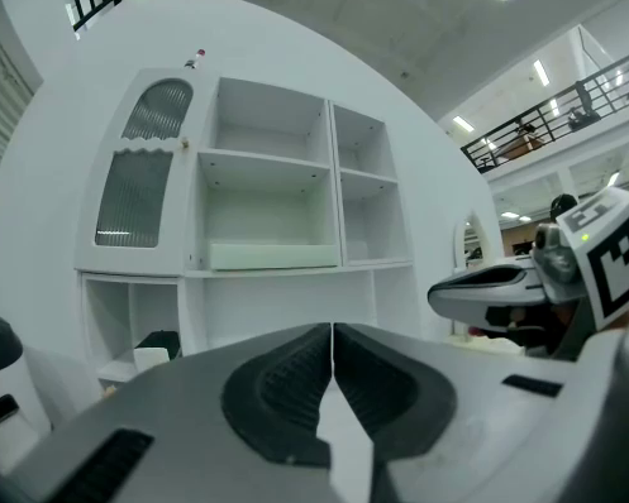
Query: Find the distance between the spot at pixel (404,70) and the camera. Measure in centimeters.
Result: 300.0cm
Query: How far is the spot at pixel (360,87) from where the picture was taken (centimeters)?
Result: 101.5cm
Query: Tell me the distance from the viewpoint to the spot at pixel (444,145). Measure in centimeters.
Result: 133.0cm
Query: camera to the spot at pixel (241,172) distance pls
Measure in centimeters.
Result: 54.6cm
